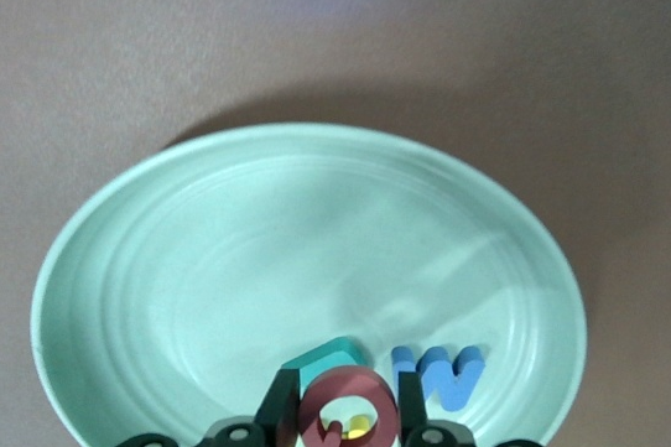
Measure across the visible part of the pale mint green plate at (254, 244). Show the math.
True size ≈ 17.5 cm
Opposite edges: (34, 290), (575, 286)
Apparent size = √((575 − 34)² + (290 − 286)²) = 541 px
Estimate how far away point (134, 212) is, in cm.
16.0
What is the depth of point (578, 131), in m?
0.165
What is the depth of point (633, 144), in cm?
16.7
